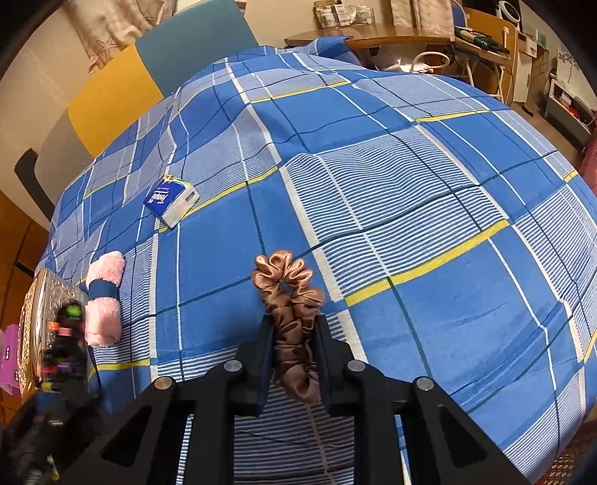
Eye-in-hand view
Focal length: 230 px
* **depth to the point at (x=253, y=429):** 0.123 m
* **the point at (x=400, y=400) depth from viewpoint:** 0.060 m
* **the point at (x=97, y=274) z-depth:** 0.208 m
* **distance camera to the point at (x=431, y=100):** 0.228 m
